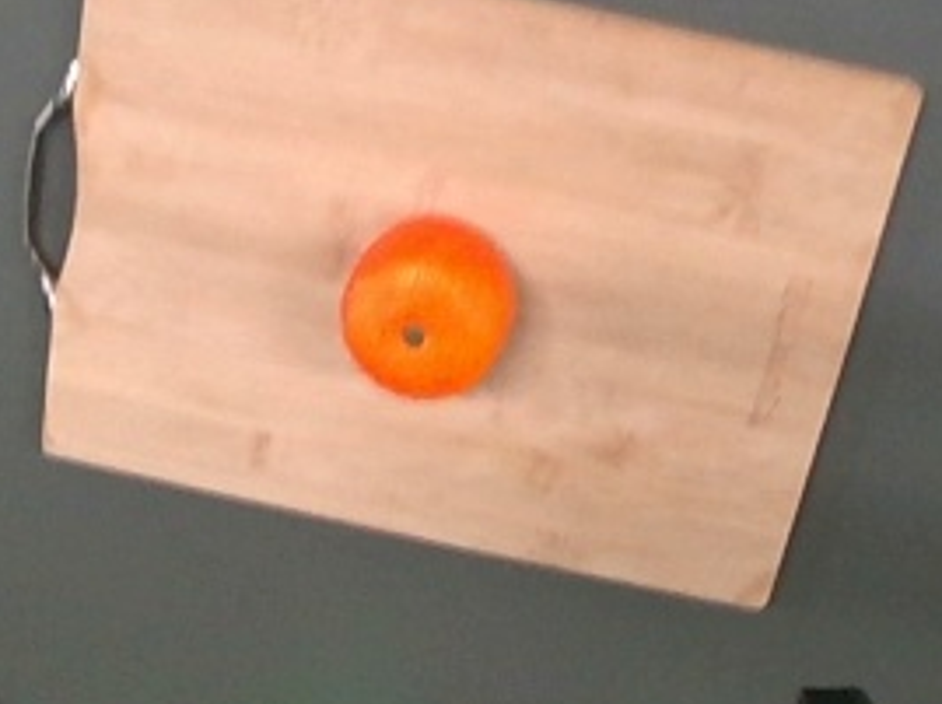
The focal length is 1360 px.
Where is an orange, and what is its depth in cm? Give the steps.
Position in the image: (428, 306)
Opposite edges: (388, 387), (469, 224)
Size in the image = sqrt((469 - 388)^2 + (387 - 224)^2) = 182 px
Real size ≈ 7.3 cm
Depth = focal length * real size / size in the image = 1360 * 7.3 / 182 = 54.5 cm
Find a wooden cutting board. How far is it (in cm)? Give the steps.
Position in the image: (684, 190)
Opposite edges: (78, 182), (845, 348)
Size in the image = sqrt((845 - 78)^2 + (348 - 182)^2) = 785 px
Real size ≈ 32.6 cm
Depth = focal length * real size / size in the image = 1360 * 32.6 / 785 = 56.5 cm
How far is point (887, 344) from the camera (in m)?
0.569
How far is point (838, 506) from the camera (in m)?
0.592
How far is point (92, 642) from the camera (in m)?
0.641
